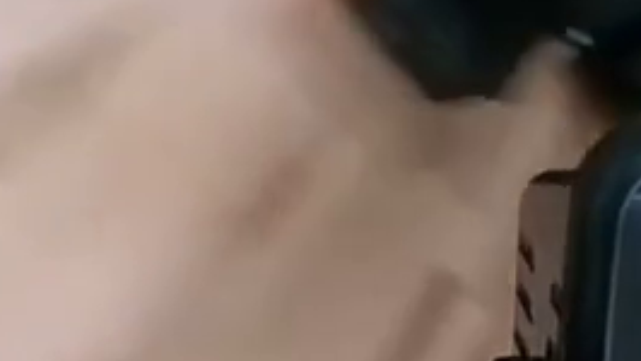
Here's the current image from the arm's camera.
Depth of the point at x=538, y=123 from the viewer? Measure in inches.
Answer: 20.4 inches
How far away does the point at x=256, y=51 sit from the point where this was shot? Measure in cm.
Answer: 41.6 centimeters
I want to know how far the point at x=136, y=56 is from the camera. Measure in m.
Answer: 0.381 meters
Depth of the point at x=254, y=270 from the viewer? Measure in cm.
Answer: 37.7 centimeters
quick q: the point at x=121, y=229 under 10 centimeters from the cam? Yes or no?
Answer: No
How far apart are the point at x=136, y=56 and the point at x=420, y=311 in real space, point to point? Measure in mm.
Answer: 189 millimeters
